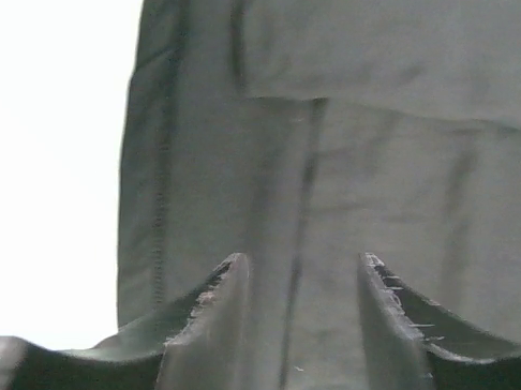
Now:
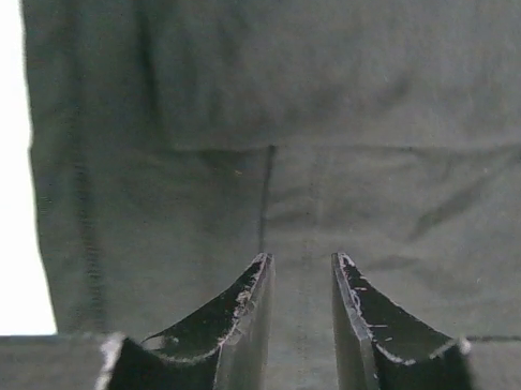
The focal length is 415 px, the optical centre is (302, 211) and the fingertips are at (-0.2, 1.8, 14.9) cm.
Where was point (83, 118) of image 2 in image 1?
[179, 58]
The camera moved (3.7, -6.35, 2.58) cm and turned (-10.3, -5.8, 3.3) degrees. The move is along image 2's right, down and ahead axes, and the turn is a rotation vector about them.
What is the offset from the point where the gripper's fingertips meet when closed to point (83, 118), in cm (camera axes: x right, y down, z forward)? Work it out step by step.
In image 1: (179, 58)
Lens distortion: small
Without the rotation = (179, 58) rotated by (10.3, 5.8, -3.3) degrees = (204, -21)
Parallax in y = -21 - 118 = -139 px
Pixels from centre = -21 - 211 = -232 px
Depth = (focal length × move down - pixels from centre × move ahead) / parallax = (415 × (-6.35) - (-232) × 2.58) / (-139) = (-2635.25 - (-598.56)) / (-139) = -2036.69 / (-139) = 14.7 cm
Right of the camera = (x - centre x) × depth / focal length = (83 - 302) × 14.7 / 415 = -7.8 cm
Down from the camera = (y - centre y) × depth / focal length = (118 - 211) × 14.7 / 415 = -3.3 cm
Offset = (right, down, depth) - fingertips = (-7.8, -3.3, 14.7) - (-0.2, 1.8, 14.9) = (-7.6, -5.1, -0.2) cm
Between the fingers? no
